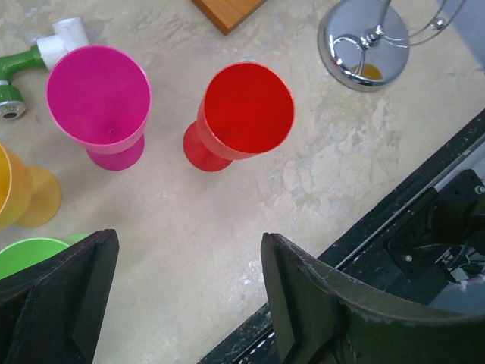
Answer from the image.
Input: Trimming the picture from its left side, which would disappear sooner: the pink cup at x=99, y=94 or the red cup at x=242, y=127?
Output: the pink cup
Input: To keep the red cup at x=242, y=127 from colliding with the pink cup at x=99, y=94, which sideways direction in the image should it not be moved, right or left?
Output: left
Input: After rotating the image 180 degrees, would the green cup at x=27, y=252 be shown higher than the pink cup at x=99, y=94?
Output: yes
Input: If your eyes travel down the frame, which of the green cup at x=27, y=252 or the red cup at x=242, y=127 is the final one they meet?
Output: the green cup
